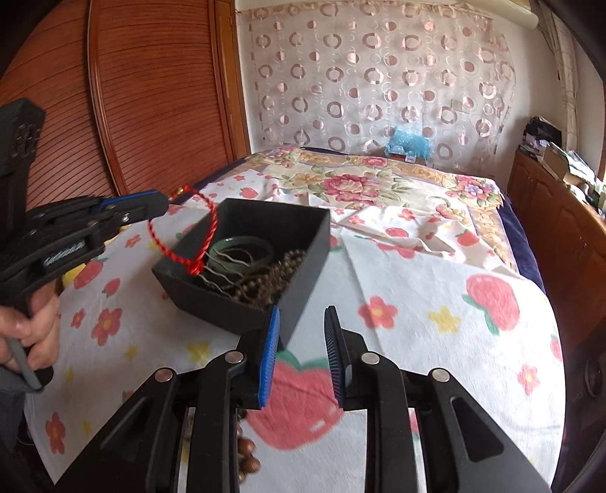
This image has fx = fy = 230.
> Estimate the camera's range to the spot at pixel <397, 347>. Use a full sentence.
From the viewpoint of this photo, the spot at pixel <397, 347> is 16.9 cm away.
> Tell me the distance from the viewpoint to the spot at pixel <145, 219>. Use a full sentence.
From the viewpoint of this photo, the spot at pixel <145, 219> is 13.7 cm away.
> Tell me the distance between the black box seen at <303, 266> and the strawberry-print sheet seen at <436, 303>. Use a full sentence.
The strawberry-print sheet seen at <436, 303> lies at a distance from the black box seen at <303, 266> of about 13.5 cm.
> What's the distance to the wooden wardrobe seen at <159, 95> from the camera position? Use a full sentence.
The wooden wardrobe seen at <159, 95> appears at a camera distance of 67.8 cm.
> How far back from the lens is the strawberry-print sheet seen at <436, 303>? Use a full sentence.
The distance between the camera and the strawberry-print sheet seen at <436, 303> comes out to 19.4 cm.
> Which is closer: the black box seen at <303, 266>, the spot at pixel <211, 256>? Use a full sentence.
Depth-wise, of the black box seen at <303, 266> and the spot at pixel <211, 256>, the nearer is the black box seen at <303, 266>.
> Say the depth of the spot at pixel <164, 318>. Use a full sentence.
The estimated depth of the spot at pixel <164, 318> from the camera is 20.4 cm.
